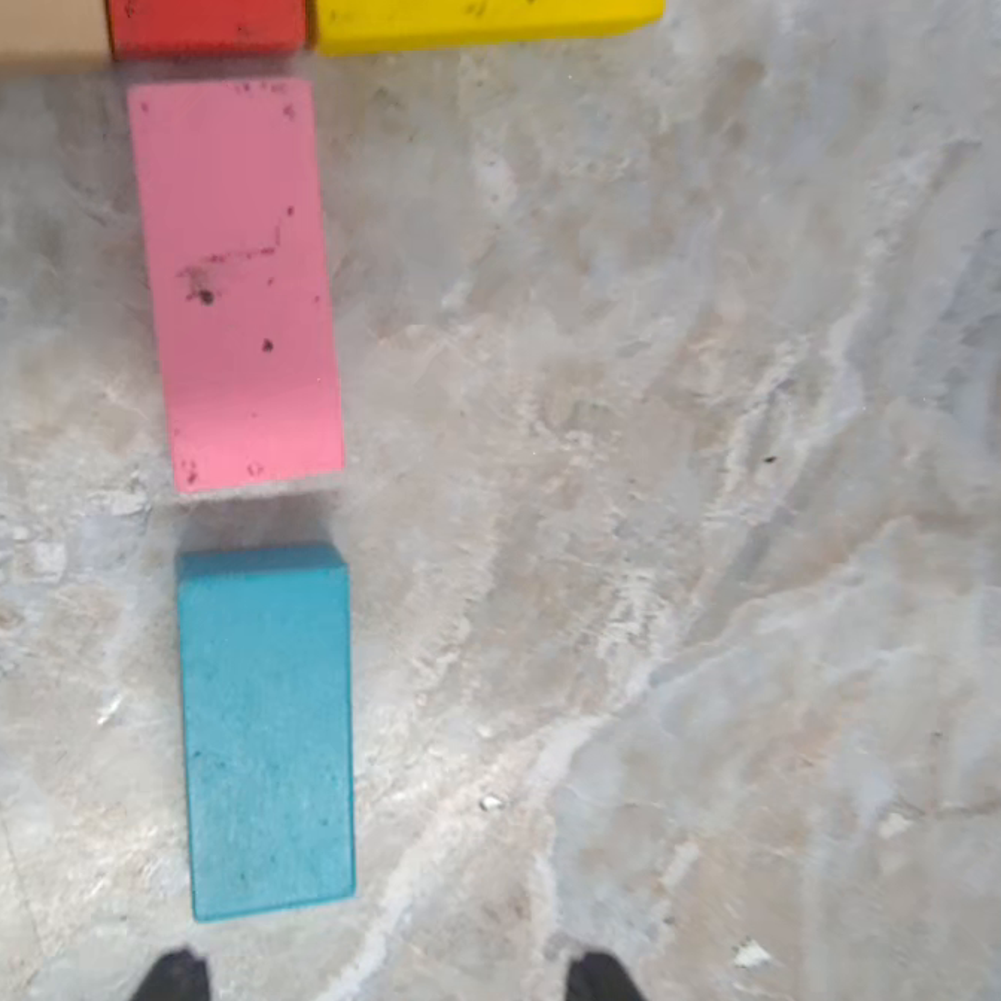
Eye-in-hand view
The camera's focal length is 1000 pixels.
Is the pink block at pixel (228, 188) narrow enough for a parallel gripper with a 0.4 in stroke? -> nope
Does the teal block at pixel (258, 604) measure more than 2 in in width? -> nope
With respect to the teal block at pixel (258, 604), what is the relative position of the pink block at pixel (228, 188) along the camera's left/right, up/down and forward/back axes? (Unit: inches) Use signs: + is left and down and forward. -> (0.1, -2.5, -0.4)
